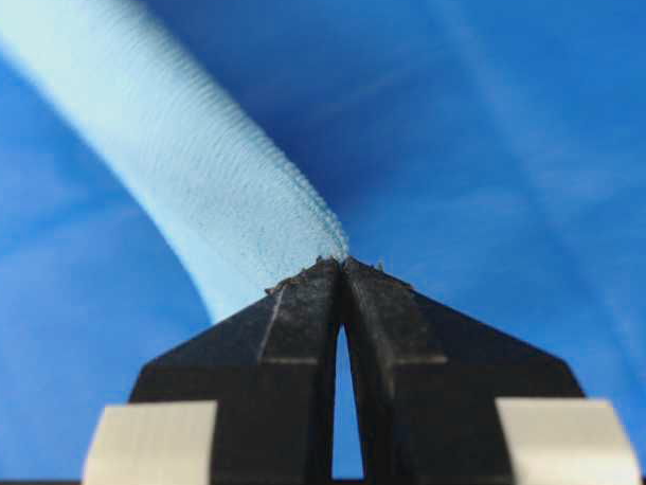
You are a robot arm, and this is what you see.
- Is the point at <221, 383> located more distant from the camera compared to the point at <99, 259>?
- No
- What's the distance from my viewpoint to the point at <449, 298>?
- 31.8 centimeters
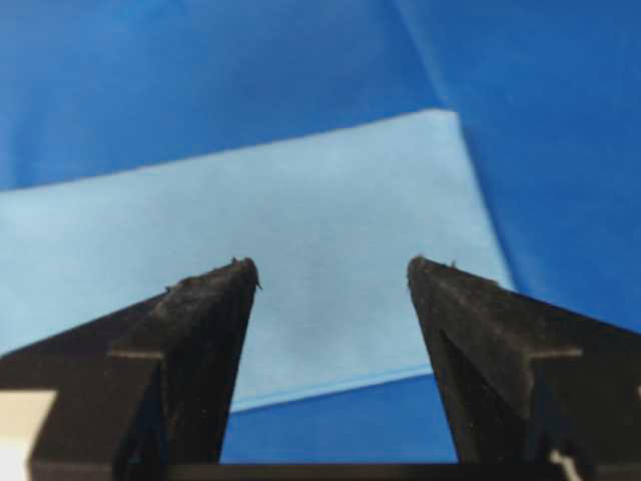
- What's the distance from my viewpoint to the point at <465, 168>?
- 37.9 centimeters
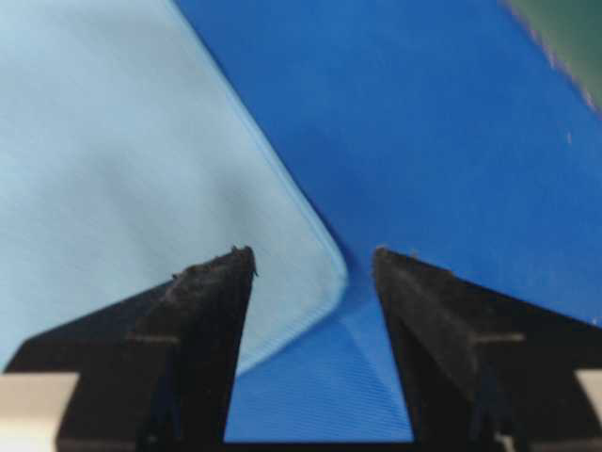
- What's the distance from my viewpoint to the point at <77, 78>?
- 31.0 centimeters
